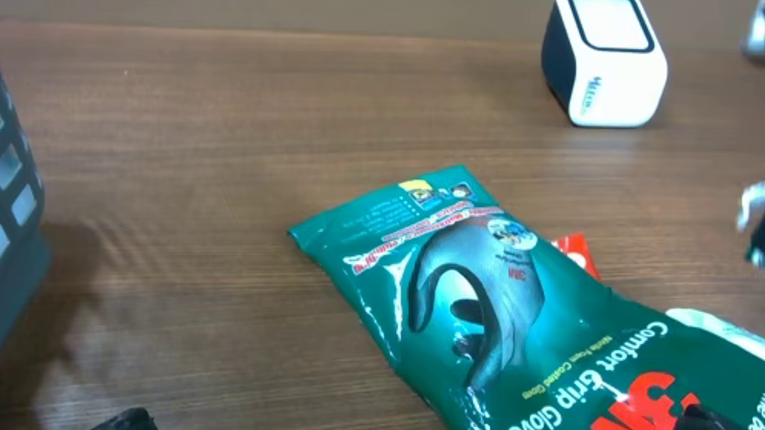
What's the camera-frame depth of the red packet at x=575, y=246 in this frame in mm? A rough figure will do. 328 mm.
